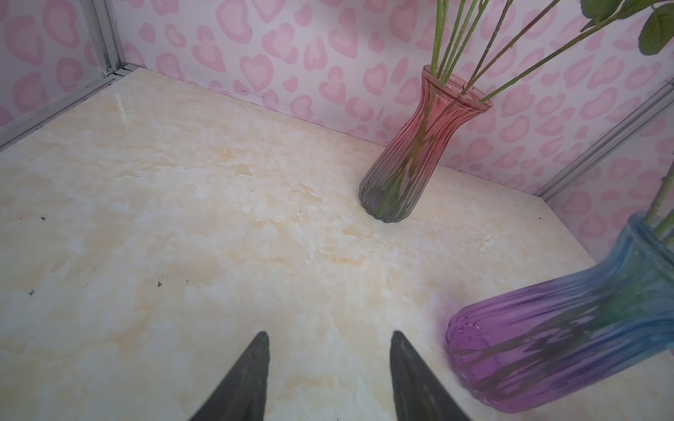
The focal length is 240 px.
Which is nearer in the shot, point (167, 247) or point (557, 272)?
point (167, 247)

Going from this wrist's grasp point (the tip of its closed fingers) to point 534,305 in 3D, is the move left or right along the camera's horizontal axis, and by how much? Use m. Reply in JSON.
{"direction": "right", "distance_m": 0.207}

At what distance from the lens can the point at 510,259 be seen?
1.547 ft

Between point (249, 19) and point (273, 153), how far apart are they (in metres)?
0.261

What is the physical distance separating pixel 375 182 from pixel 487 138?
0.443m

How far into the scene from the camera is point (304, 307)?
28.1 cm

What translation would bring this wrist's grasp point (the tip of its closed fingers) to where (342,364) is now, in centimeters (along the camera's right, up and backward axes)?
(1.6, -10.5, -16.1)

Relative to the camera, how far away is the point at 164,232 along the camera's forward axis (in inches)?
11.28

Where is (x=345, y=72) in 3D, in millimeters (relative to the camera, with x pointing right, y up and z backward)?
(39, 291, -531)

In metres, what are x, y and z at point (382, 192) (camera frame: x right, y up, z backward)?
(0.090, 0.028, -0.389)

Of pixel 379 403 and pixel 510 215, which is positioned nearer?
pixel 379 403

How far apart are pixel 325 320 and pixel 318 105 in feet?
1.544

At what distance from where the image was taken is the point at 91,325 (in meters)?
0.211

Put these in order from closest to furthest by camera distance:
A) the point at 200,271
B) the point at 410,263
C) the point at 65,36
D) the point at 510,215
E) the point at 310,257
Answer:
1. the point at 200,271
2. the point at 310,257
3. the point at 410,263
4. the point at 65,36
5. the point at 510,215

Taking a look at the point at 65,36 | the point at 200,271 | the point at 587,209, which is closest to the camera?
the point at 200,271

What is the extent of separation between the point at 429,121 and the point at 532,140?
0.531m

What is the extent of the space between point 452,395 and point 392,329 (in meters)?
0.089

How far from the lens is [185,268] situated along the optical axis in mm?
267

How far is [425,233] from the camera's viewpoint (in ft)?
1.445

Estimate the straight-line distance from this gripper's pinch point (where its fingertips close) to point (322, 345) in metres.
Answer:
0.188

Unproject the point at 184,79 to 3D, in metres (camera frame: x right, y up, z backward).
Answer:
(-0.329, 0.281, -0.540)

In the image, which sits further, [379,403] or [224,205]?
[224,205]

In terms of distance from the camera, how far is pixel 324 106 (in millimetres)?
581

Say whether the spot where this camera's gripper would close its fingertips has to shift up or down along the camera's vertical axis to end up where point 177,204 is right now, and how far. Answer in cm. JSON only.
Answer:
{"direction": "up", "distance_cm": 5.8}

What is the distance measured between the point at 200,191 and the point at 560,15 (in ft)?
2.406

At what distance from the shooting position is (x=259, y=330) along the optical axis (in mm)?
251

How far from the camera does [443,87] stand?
27.9cm
